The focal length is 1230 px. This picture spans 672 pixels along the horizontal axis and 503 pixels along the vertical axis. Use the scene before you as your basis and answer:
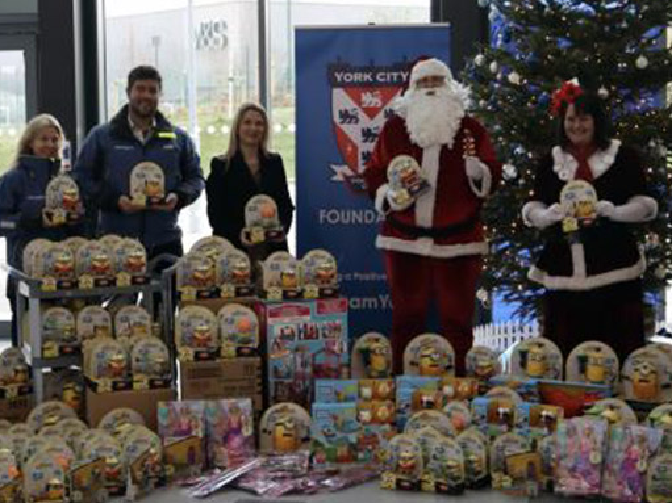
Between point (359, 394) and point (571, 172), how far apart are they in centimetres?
128

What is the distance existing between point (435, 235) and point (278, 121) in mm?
3403

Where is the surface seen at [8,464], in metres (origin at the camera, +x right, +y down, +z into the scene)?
(-1.14, 0.74, 4.31)

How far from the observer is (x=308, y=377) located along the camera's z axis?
5.18 m

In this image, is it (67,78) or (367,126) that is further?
(67,78)

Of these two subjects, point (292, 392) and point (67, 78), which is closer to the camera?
point (292, 392)

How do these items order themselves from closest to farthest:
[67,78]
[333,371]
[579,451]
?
[579,451]
[333,371]
[67,78]

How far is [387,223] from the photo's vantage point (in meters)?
5.46

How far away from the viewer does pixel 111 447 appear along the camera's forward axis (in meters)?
4.55

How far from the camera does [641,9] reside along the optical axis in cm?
600

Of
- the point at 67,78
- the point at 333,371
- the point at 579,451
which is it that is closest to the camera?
the point at 579,451

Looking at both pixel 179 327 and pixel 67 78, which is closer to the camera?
pixel 179 327

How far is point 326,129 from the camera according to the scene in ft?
19.9

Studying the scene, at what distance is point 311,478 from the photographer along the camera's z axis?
15.4 feet

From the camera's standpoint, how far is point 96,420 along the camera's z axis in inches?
196

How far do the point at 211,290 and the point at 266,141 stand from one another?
1.00m

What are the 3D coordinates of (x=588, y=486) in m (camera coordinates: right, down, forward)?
(0.89, 0.83, 4.38)

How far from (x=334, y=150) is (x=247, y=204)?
0.67 metres

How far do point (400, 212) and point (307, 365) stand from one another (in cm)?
80

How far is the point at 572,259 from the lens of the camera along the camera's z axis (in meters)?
5.10

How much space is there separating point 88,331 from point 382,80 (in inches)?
76.4

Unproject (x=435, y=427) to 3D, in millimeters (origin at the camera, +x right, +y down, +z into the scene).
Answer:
(377, 665, 4661)

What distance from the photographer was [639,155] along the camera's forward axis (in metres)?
5.43
